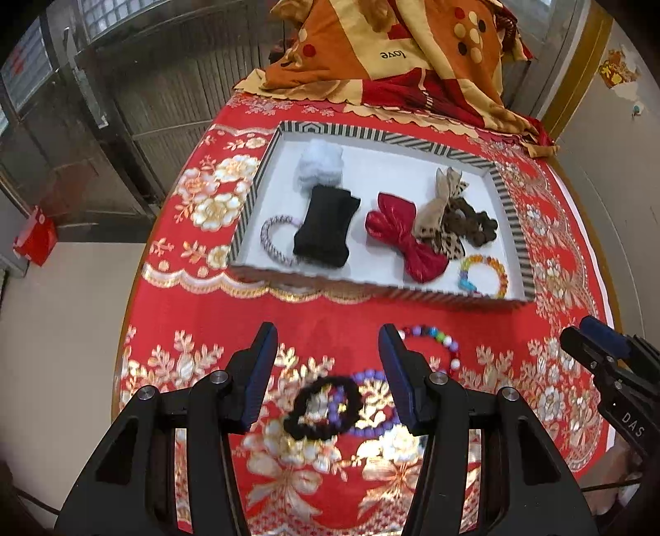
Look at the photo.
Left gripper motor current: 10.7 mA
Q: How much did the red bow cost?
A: Can't tell from the photo
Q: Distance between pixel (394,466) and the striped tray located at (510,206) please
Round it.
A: around 14 in
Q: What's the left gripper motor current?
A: 10.7 mA
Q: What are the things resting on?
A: A table with a red floral cloth
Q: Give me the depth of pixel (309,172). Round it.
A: around 10 in
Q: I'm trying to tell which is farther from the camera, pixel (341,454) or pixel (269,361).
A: pixel (341,454)
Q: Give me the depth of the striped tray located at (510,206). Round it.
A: around 11 in
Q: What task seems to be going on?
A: Sorting hair ties and bracelets into a box
